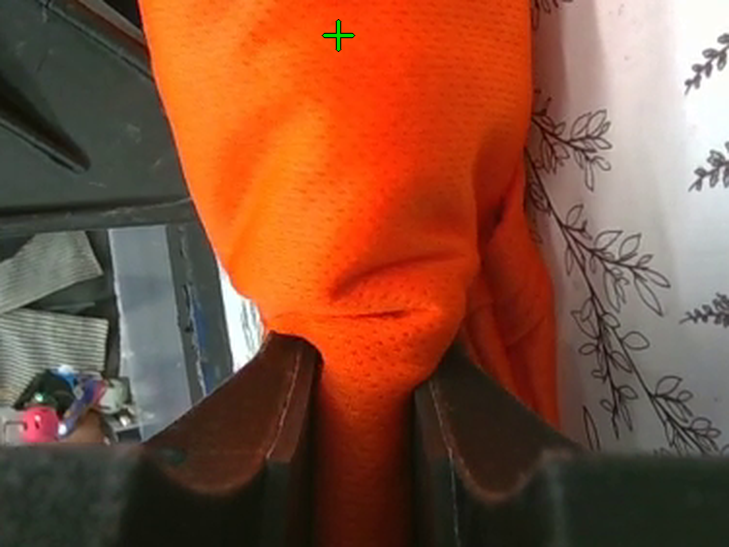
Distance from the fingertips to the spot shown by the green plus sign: 2.5in.
